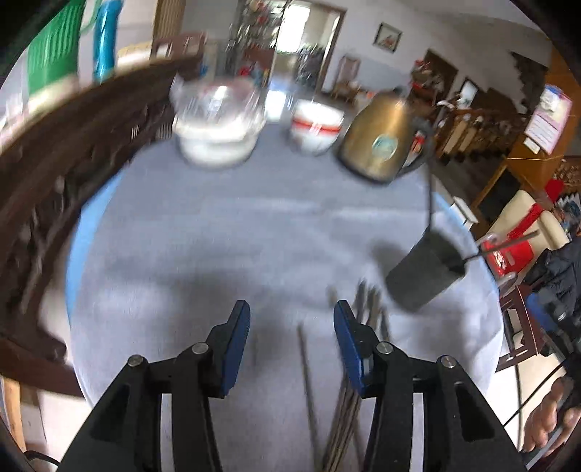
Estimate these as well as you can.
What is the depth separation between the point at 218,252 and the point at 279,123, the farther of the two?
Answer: 31.2 centimeters
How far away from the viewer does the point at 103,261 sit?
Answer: 22.3 centimeters
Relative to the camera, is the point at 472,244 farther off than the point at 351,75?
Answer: no
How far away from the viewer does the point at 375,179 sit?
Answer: 46.0 centimeters
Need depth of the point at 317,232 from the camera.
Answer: 34.0 centimeters
